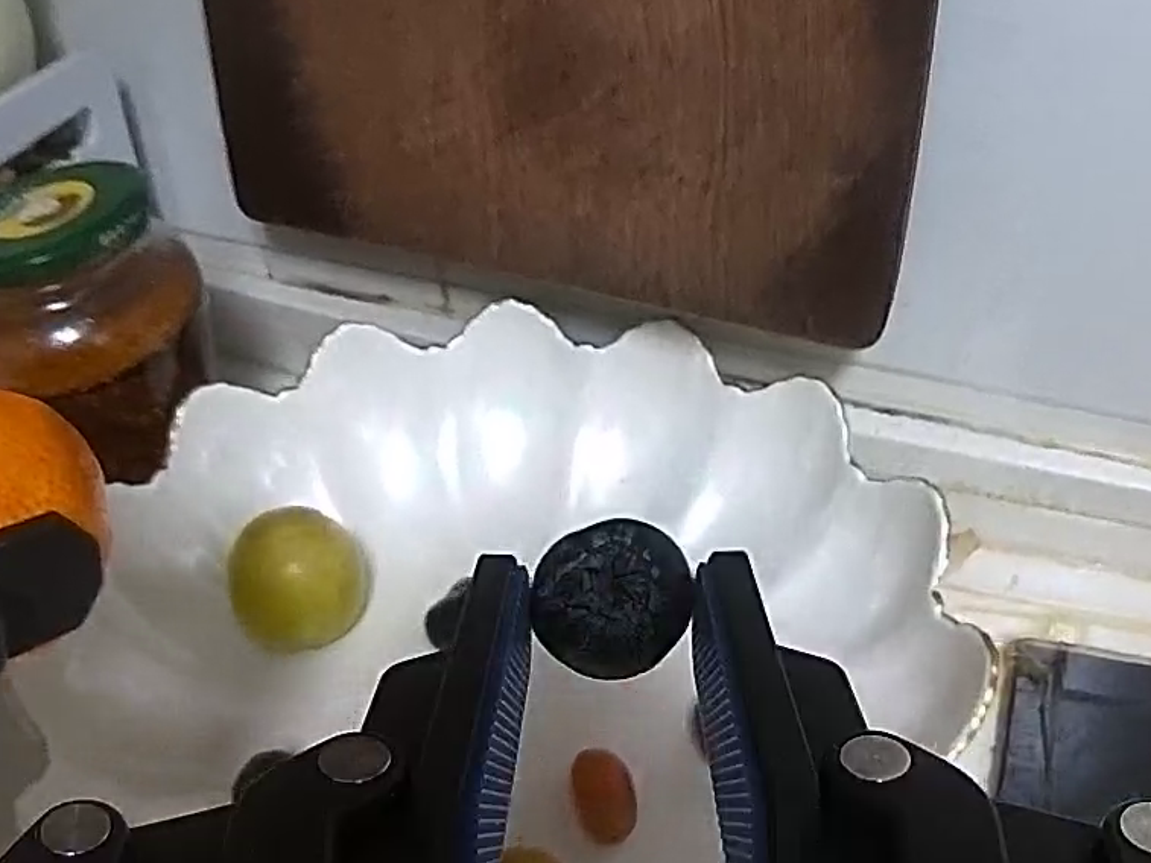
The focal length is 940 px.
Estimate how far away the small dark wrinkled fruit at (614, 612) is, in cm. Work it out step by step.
True size ~ 2.1 cm
Edge pixels: (584, 527), (637, 673)
Apparent size = sqrt((637 - 584)**2 + (673 - 527)**2) = 155 px
Depth = focal length * true size / apparent size = 940 * 2.1 / 155 = 12.7 cm
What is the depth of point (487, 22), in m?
0.289
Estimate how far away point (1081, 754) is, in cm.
26.0
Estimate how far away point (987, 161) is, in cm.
28.3
